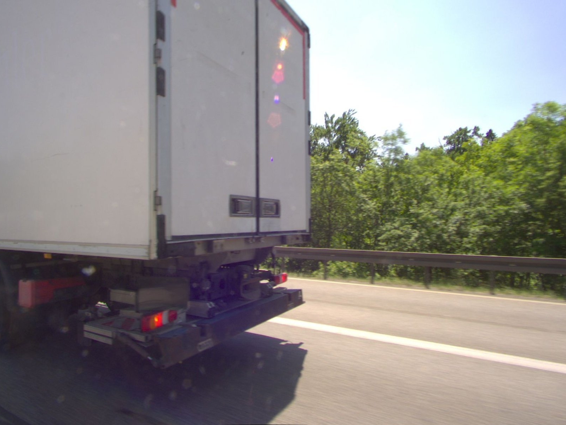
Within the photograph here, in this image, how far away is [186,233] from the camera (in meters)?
2.28

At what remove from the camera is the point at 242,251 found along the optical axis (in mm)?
2846

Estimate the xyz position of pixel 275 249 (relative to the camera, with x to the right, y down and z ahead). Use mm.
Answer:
(-79, 350, 3446)

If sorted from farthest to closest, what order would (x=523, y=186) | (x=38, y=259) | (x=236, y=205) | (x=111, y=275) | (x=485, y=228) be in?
1. (x=523, y=186)
2. (x=485, y=228)
3. (x=111, y=275)
4. (x=38, y=259)
5. (x=236, y=205)

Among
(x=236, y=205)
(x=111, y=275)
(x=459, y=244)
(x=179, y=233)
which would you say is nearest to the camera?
(x=179, y=233)

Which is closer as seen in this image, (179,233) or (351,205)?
(179,233)

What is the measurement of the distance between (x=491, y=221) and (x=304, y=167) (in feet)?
47.4

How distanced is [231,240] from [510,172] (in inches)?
728

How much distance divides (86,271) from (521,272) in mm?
8156

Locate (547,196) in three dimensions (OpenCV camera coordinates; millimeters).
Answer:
(10017, -578, 13806)

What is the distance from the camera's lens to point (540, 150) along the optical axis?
16.0 metres

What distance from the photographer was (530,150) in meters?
16.5

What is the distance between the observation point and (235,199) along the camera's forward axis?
2.80m

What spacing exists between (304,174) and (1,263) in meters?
3.52

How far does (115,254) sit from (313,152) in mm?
2562

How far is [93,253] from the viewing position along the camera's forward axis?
274 cm

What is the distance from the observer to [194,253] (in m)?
2.32

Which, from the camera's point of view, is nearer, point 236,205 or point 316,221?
point 236,205

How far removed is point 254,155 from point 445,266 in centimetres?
669

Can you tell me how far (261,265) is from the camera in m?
3.88

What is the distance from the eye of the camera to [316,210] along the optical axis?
14.2ft

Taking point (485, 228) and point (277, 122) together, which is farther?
point (485, 228)

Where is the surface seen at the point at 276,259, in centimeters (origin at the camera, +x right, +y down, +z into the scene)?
(-8, 50, 385)
